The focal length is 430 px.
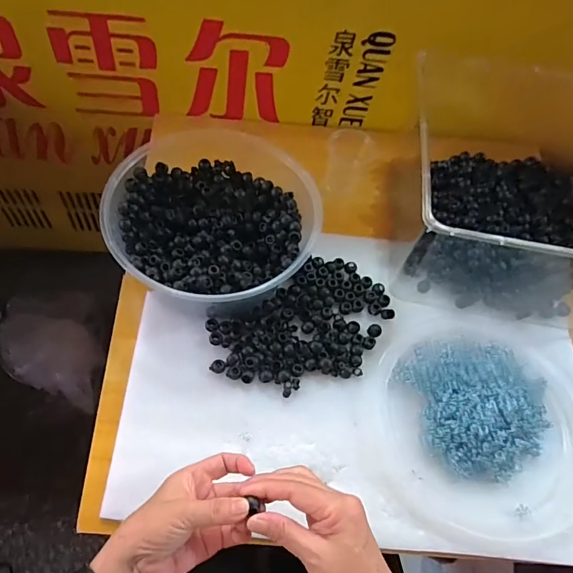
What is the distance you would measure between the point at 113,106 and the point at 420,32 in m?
0.521

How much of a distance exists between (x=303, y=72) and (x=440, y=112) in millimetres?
261

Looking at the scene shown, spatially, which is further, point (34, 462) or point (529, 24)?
point (34, 462)

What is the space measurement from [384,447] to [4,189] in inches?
42.94

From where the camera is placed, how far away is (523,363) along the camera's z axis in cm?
55.8

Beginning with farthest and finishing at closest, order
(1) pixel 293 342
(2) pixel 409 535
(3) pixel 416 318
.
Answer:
(3) pixel 416 318 > (1) pixel 293 342 > (2) pixel 409 535

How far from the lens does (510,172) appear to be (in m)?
0.709

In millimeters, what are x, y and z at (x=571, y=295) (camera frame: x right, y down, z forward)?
(364, 20, 619)

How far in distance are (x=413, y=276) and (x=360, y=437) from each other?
0.765 ft

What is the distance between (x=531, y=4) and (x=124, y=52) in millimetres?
594

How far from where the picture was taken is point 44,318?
954mm

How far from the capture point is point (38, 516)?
0.864m

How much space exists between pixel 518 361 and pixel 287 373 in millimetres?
285

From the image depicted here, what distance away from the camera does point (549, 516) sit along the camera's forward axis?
46.8 centimetres

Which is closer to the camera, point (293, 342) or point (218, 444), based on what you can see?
point (218, 444)

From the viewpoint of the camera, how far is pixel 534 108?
0.791 m

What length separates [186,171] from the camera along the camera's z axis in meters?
0.583

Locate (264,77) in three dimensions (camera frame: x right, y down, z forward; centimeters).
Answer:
(-4.0, -30.7, 69.5)

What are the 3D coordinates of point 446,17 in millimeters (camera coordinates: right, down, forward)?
(244, -417, 793)

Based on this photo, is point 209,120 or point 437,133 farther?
point 437,133

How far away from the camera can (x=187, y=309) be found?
20.60 inches

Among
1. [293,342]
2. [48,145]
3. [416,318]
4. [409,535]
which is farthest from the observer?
[48,145]

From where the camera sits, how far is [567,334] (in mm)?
590
